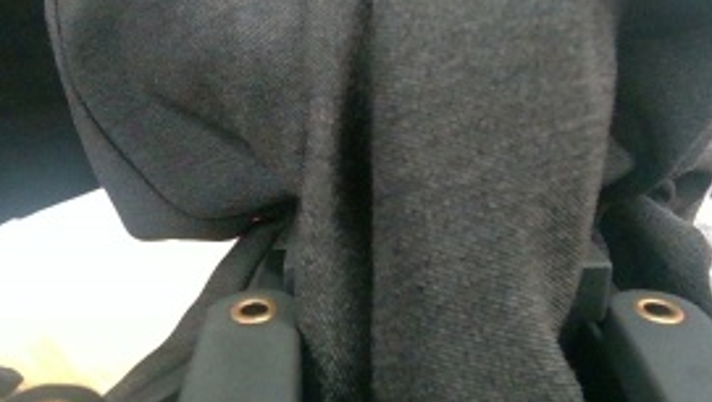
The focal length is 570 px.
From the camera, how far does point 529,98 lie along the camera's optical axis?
6.2 centimetres

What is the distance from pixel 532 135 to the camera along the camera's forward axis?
2.45 inches

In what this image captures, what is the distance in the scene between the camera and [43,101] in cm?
115.7

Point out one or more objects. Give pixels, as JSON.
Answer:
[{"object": "grey cloth", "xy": [432, 132]}]

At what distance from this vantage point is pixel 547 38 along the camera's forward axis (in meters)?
0.061

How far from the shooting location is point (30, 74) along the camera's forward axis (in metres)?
1.116

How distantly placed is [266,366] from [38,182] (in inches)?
53.10

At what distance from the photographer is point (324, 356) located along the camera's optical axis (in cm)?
6.9

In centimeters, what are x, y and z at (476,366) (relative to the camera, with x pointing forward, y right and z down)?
(6.2, 1.3, 1.8)

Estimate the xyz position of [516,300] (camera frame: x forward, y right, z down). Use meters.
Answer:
(0.062, 0.017, 0.011)

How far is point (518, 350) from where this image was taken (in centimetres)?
6.2

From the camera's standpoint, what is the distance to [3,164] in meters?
1.177
